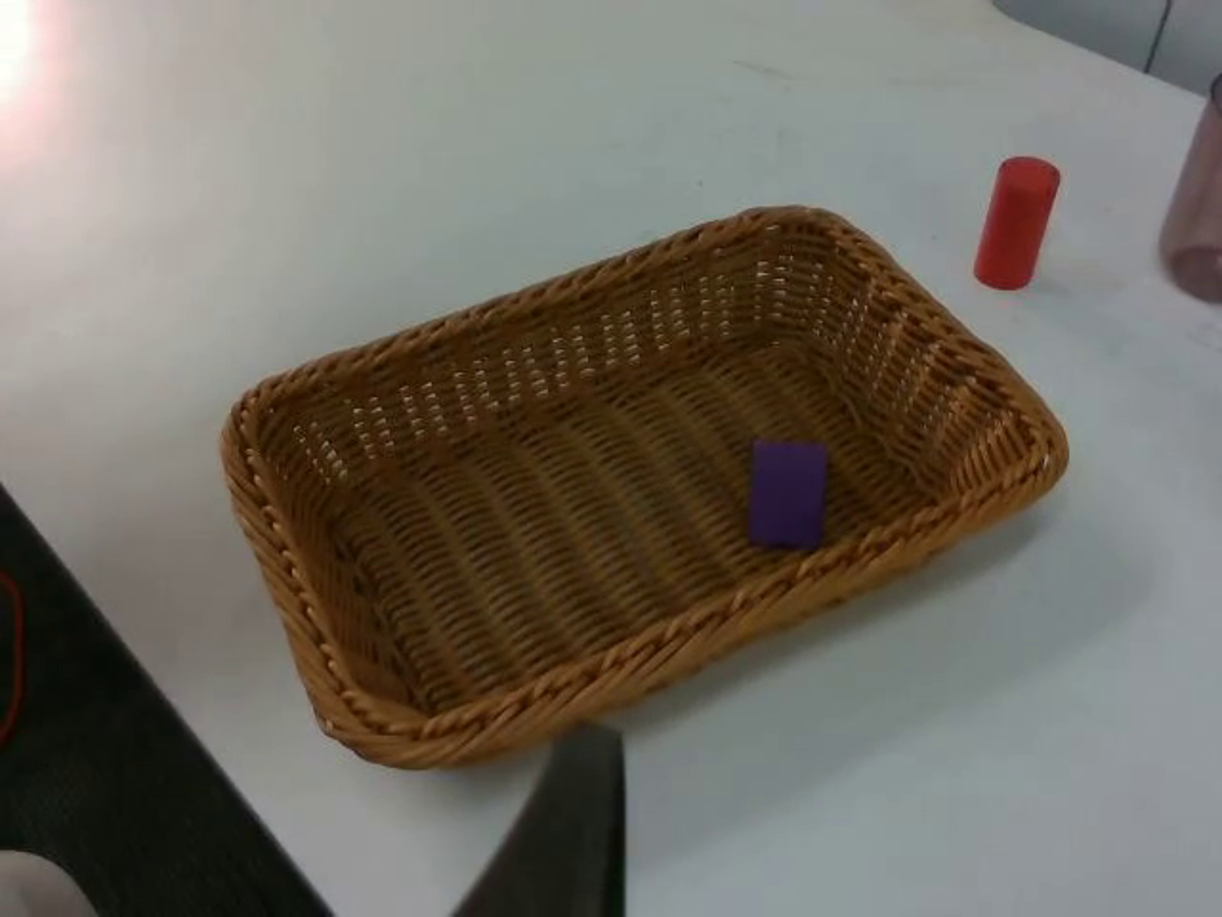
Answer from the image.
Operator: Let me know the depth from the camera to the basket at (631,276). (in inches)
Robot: 20.5 in
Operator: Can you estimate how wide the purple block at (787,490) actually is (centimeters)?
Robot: 2.9 cm
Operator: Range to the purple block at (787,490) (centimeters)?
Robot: 46.9 cm
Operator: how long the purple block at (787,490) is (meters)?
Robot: 0.042 m
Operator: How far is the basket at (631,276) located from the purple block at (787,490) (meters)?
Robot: 0.126 m
